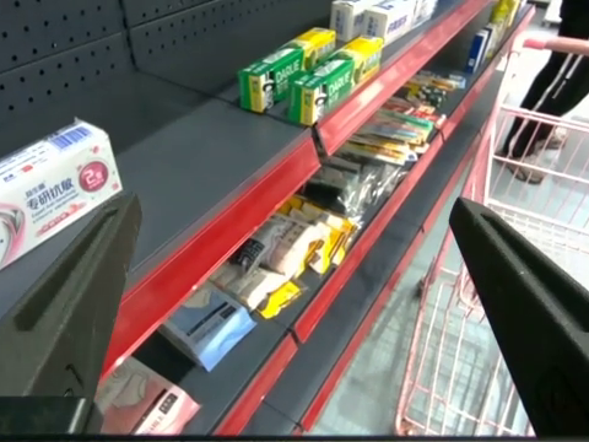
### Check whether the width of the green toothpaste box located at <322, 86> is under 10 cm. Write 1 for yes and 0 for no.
1

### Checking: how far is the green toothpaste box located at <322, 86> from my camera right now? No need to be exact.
17 in.

